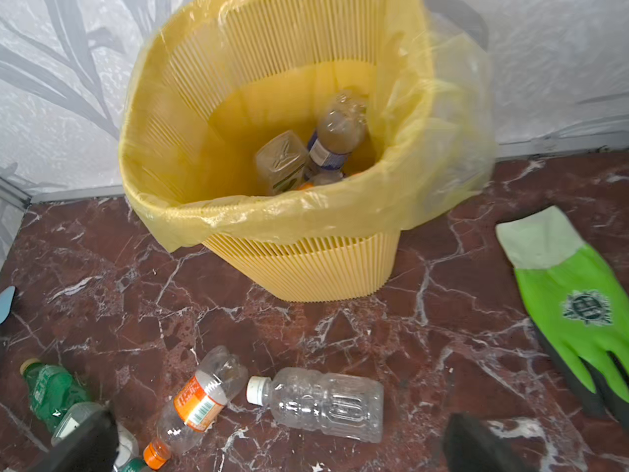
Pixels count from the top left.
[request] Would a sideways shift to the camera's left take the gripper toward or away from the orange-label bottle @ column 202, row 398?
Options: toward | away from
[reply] toward
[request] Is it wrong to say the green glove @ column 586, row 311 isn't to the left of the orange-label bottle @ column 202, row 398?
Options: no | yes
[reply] no
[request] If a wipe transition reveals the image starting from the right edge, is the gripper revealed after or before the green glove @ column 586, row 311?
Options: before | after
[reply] after
